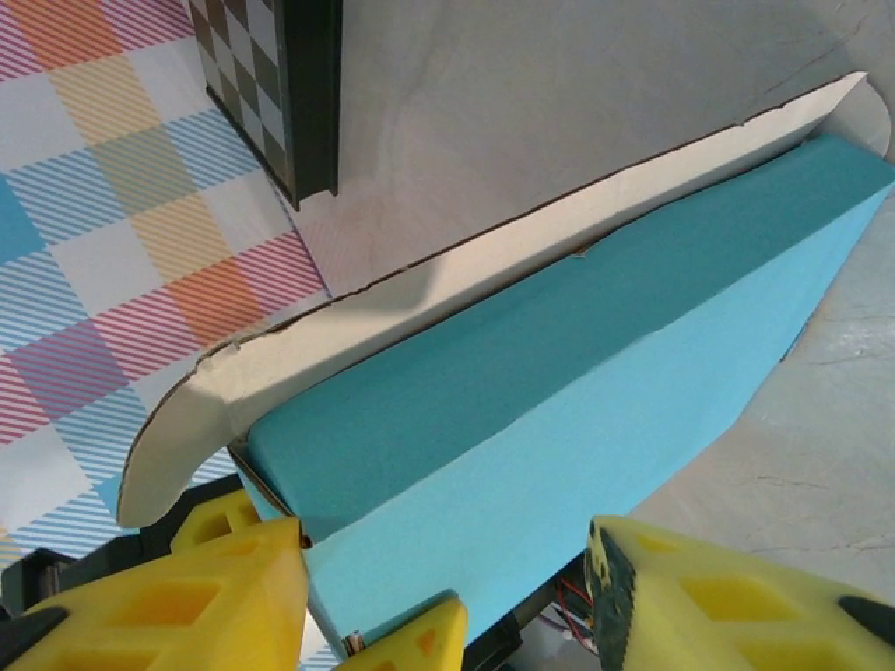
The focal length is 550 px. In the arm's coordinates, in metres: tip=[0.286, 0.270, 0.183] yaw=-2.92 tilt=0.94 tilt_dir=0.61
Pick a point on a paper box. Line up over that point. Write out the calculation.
Paper box: pixel (445, 420)
Spot straight below the gripper: (803, 269)
Gap right in the image ≈ -0.017 m
Gap up in the image ≈ 0.007 m (measured parallel to the ground, though from here the point appears below the landing spot)
Image right, in the arm's axes = (cos(yaw), sin(yaw)) = (cos(-2.92), sin(-2.92)) = (-0.976, -0.220)
Image up, in the arm's axes = (-sin(yaw), cos(yaw)) = (0.220, -0.976)
Move = gap right × image right + gap up × image up = -0.017 × (-0.976, -0.220) + 0.007 × (0.220, -0.976) = (0.018, -0.003) m
Goal = tip + move = (0.286, 0.270) + (0.018, -0.003) = (0.304, 0.267) m
Distance to move = √(0.018² + (-0.003)²) = 0.018 m
Already lined up (within 0.02 m)? 0.018 < 0.02, so yes
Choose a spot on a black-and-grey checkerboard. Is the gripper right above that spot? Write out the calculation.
Black-and-grey checkerboard: pixel (269, 52)
Spot straight below the gripper: (803, 269)
Gap right in the image ≈ -0.375 m
Gap up in the image ≈ -0.034 m (measured parallel to the ground, though from here the point appears above the landing spot)
Image right, in the arm's axes = (cos(yaw), sin(yaw)) = (cos(-2.92), sin(-2.92)) = (-0.976, -0.220)
Image up, in the arm's axes = (-sin(yaw), cos(yaw)) = (0.220, -0.976)
Move = gap right × image right + gap up × image up = -0.375 × (-0.976, -0.220) + (-0.034) × (0.220, -0.976) = (0.359, 0.116) m
Goal = tip + move = (0.286, 0.270) + (0.359, 0.116) = (0.645, 0.386) m
Distance to move = √(0.359² + 0.116²) = 0.377 m
Lined up (within 0.02 m)? 0.377 ≥ 0.02, so no
